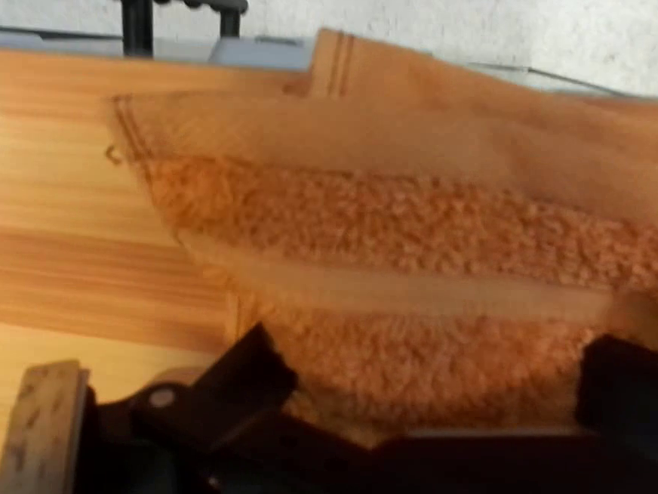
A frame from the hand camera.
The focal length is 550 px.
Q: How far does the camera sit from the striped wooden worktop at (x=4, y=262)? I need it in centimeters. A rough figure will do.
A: 15
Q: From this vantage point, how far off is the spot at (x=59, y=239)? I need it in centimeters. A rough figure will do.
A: 15
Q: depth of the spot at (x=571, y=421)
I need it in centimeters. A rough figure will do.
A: 12
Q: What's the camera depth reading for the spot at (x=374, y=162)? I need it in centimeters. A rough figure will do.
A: 12
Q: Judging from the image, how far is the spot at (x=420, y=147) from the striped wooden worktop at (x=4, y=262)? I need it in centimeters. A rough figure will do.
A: 12
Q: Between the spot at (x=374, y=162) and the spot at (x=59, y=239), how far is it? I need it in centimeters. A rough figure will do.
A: 9
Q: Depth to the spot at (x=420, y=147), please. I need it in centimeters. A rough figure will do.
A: 12
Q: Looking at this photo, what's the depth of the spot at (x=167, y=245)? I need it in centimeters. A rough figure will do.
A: 14
